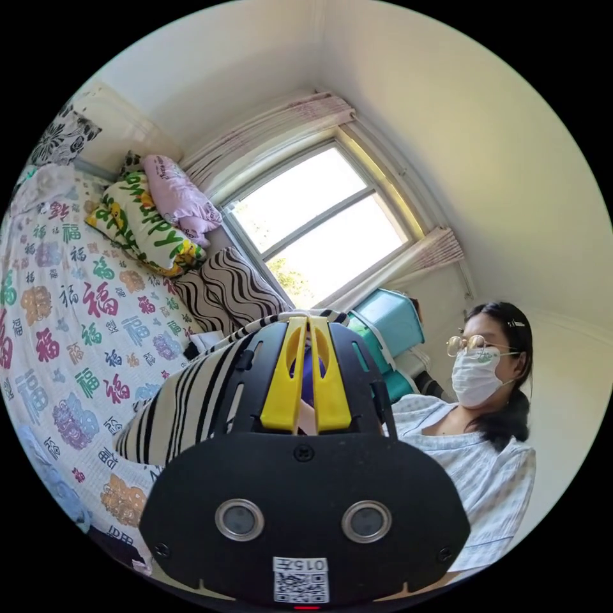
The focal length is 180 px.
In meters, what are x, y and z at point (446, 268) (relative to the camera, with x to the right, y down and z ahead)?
(1.422, -0.469, 1.528)

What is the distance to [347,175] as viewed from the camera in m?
1.533

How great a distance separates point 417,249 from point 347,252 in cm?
68.6

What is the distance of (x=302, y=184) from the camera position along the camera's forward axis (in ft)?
4.965

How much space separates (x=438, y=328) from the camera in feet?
5.406

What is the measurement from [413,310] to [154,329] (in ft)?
5.012

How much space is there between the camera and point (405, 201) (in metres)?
1.501

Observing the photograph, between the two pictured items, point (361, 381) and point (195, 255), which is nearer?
point (361, 381)

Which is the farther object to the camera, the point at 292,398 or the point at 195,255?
the point at 195,255

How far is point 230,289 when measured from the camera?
1.162 meters

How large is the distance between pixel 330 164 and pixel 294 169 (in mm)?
385

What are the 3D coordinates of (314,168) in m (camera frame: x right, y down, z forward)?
(0.042, -1.483, 1.483)

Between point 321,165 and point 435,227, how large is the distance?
4.473 feet

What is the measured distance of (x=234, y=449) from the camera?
0.045 m

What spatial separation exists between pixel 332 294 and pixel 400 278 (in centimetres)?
63.5

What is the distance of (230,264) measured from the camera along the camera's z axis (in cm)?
117.6

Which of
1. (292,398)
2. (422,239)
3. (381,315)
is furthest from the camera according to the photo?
(422,239)

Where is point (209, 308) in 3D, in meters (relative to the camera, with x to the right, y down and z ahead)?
(-0.701, -0.036, 1.128)

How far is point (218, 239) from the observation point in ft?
4.173

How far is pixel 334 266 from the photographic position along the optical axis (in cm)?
170.0

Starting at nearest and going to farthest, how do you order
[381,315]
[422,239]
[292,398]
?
[292,398]
[381,315]
[422,239]

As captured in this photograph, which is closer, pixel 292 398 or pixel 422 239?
pixel 292 398

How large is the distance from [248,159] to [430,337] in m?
2.452
